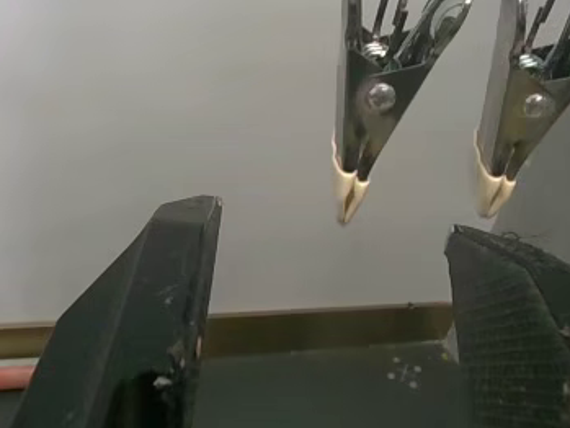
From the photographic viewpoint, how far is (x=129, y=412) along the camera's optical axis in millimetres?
63

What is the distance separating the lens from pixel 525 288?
0.260ft

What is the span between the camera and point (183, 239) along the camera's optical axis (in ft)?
0.27

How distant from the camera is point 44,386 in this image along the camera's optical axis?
0.213 ft

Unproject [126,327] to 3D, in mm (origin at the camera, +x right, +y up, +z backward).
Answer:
(-17, -12, -68)

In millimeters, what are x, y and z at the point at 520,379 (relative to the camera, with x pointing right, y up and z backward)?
(28, -20, -78)

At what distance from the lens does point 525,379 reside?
7.7 centimetres

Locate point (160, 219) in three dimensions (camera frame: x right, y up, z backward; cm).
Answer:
(-1.7, -0.1, -8.7)

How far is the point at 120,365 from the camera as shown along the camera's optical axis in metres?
0.06

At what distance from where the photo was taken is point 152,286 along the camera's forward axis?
0.07m

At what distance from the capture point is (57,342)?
71 millimetres

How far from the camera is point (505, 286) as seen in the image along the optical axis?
0.09 metres
